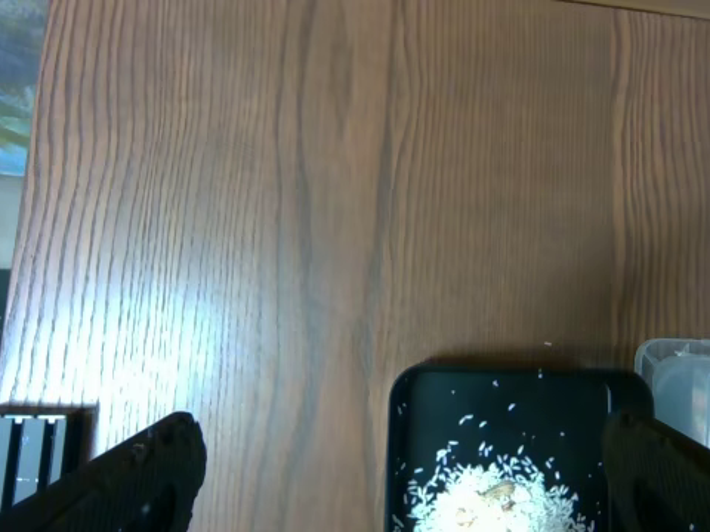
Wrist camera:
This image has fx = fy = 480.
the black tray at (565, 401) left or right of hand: right
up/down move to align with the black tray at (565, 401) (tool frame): 18.3 cm down
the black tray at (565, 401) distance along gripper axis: 21.6 cm
